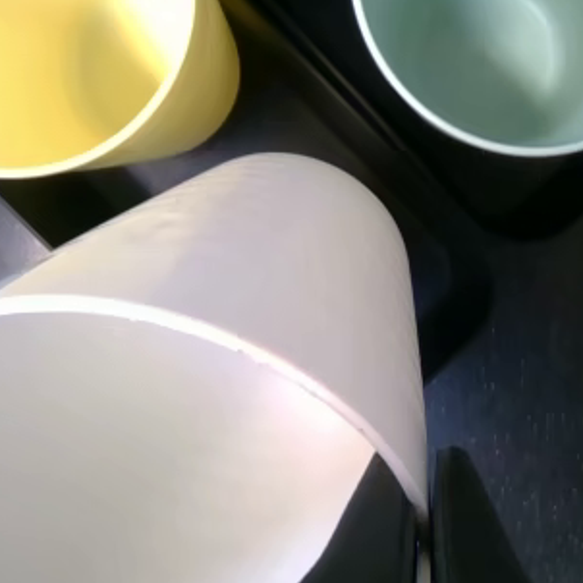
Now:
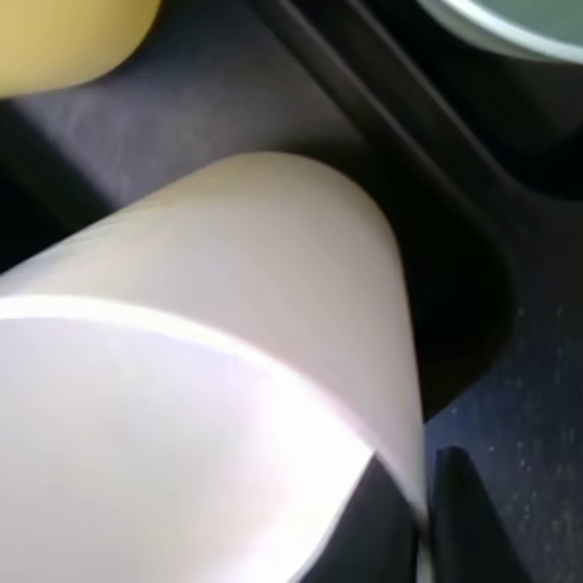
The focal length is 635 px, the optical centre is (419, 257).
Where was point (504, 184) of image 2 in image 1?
[476, 234]
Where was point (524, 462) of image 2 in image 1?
[498, 451]
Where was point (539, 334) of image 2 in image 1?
[506, 348]
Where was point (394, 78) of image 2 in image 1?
[394, 158]
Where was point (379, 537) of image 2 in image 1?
on the gripper
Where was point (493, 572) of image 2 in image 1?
on the gripper
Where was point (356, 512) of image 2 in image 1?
on the gripper
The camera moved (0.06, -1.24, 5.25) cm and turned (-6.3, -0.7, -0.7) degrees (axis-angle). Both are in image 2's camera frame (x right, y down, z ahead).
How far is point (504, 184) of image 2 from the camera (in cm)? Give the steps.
In image 1: (476, 234)
Lens distortion: small
With the camera's turn undone = (476, 234) rotated by (6.3, 0.7, 0.7) degrees = (485, 164)
Shift in y = 164 - 184 = -20 px
Pixels from centre = 164 - 257 = -93 px
Depth = (focal length * move down - pixels from centre * move ahead) / shift = (635 * (-1.24) - (-93) * 5.25) / (-20) = (-787.4 - (-488.25)) / (-20) = -299.15 / (-20) = 15.0 cm
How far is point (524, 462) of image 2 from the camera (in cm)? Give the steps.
In image 1: (498, 451)
Lens distortion: small
With the camera's turn undone = (498, 451) rotated by (6.3, 0.7, 0.7) degrees = (502, 378)
Shift in y = 378 - 462 = -84 px
Pixels from centre = 378 - 257 = 121 px
Depth = (focal length * move down - pixels from centre * move ahead) / shift = (635 * (-1.24) - 121 * 5.25) / (-84) = (-787.4 - 635.25) / (-84) = -1422.65 / (-84) = 16.9 cm
